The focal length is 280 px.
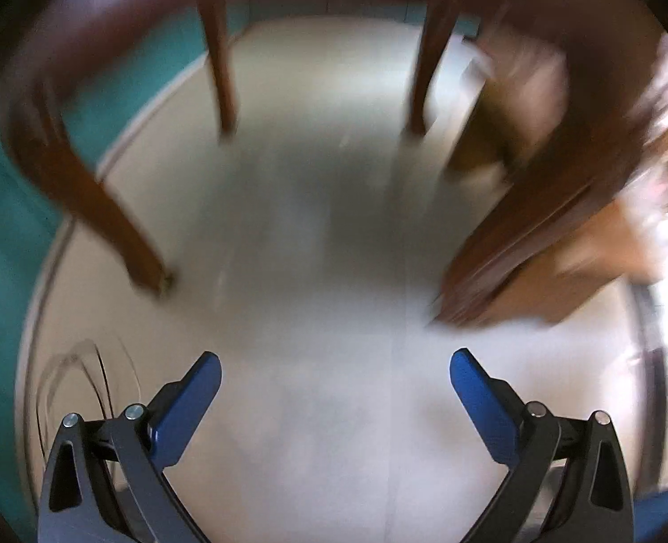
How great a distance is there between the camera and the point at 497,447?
0.195ft

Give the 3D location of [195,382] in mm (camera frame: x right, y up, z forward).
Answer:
(-49, -39, 83)

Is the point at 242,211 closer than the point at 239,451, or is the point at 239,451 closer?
the point at 239,451

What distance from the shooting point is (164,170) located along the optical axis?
294 millimetres

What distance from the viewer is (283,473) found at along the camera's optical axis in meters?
0.158

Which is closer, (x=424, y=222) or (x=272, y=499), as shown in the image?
(x=272, y=499)

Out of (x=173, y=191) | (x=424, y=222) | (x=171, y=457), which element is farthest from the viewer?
(x=173, y=191)

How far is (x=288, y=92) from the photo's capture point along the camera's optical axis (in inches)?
14.06

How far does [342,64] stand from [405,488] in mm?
603

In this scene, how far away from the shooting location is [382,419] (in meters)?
0.176

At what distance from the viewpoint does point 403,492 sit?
14.8 centimetres

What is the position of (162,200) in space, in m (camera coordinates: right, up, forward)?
(-0.202, 0.084, 0.271)

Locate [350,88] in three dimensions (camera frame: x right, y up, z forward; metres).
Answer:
(0.025, 0.284, 0.357)

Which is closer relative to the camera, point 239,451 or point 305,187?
point 239,451

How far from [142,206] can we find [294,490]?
336mm

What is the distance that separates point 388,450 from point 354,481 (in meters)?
0.035

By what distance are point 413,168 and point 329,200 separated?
0.339ft

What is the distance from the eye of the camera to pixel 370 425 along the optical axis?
17.4 cm

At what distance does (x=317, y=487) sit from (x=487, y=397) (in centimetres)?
15.4

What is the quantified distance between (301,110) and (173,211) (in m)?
0.216

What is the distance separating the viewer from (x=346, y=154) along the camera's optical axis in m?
0.288

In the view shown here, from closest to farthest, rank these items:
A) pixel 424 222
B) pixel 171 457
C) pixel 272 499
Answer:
pixel 171 457 < pixel 272 499 < pixel 424 222

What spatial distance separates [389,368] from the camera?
192 mm
